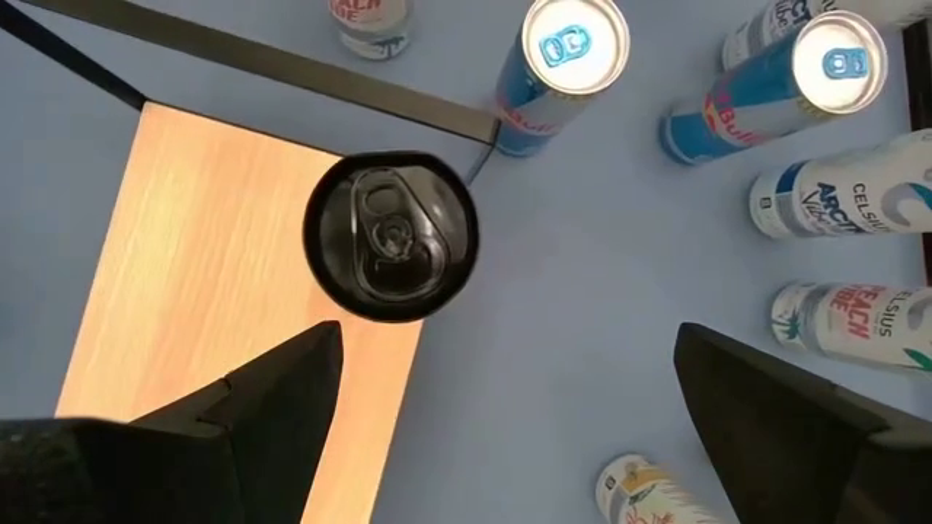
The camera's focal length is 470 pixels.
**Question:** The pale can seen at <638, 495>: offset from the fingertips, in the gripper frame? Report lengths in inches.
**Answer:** Right: 4.0in, down: 8.0in, forward: 5.7in.

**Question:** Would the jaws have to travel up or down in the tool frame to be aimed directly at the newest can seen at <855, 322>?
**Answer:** Down.

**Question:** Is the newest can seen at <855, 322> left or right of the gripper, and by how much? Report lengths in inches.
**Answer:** Right: 9.3in.

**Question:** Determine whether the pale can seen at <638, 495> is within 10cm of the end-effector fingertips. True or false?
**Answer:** False.

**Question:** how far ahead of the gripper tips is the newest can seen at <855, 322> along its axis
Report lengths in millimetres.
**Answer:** 174mm.

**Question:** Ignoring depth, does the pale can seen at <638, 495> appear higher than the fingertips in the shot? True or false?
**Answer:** False.

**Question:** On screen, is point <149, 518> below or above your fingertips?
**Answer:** Below.

